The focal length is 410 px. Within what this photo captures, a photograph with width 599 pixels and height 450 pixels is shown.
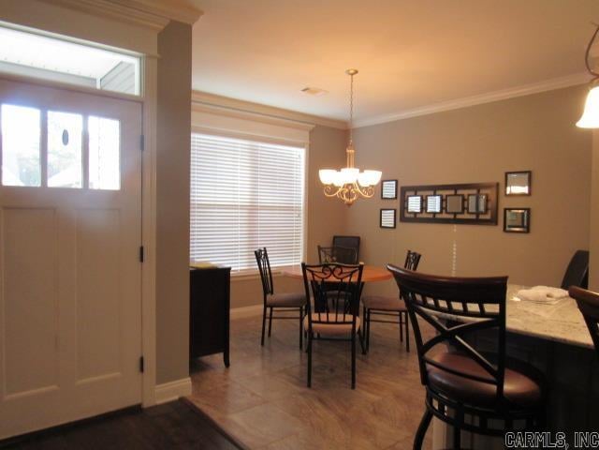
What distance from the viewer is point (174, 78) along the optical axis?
276cm

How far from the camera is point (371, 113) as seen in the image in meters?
5.52

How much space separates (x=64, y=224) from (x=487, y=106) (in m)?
4.23

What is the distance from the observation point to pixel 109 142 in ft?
8.40

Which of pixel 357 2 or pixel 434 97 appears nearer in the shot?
pixel 357 2

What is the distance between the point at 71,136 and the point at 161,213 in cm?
70

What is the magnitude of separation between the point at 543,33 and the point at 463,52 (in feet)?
1.84

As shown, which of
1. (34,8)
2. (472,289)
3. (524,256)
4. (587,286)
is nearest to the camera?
(472,289)

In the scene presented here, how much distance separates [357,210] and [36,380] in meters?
4.51

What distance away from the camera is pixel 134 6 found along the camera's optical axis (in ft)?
8.21

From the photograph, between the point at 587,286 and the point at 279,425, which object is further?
the point at 587,286

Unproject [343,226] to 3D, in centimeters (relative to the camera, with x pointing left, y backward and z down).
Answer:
(-66, -620, 2)

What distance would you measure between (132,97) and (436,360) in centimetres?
232

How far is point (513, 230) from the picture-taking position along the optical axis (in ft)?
14.0

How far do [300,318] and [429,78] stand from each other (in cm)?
266

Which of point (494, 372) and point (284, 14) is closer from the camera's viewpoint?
point (494, 372)

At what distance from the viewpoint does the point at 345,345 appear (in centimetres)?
412

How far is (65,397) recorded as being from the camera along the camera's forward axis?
2.45m

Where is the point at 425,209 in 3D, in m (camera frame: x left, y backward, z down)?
(-1.57, -5.08, -0.19)

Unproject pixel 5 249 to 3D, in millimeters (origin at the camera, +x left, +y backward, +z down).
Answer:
(1627, -2248, 137)

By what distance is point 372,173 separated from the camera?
377 centimetres

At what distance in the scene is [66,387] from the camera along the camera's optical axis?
2.45 m

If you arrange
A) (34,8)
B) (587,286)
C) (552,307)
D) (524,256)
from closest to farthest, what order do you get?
(552,307) → (34,8) → (587,286) → (524,256)
